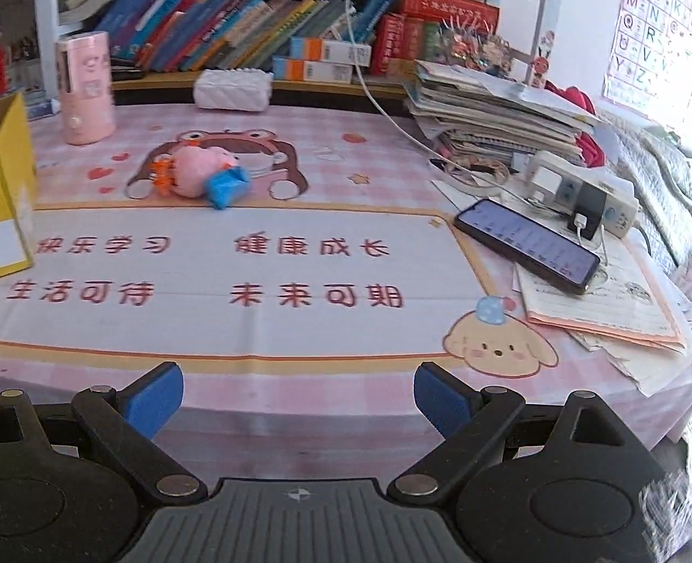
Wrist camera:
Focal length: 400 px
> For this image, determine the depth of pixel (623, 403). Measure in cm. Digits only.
27.4
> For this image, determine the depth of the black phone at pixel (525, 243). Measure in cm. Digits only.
38.3
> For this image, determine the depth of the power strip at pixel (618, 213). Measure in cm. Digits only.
43.4
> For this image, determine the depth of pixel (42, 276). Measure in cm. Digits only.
27.1
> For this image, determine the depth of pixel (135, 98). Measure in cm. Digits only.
62.3
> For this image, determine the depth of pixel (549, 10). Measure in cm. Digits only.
55.5
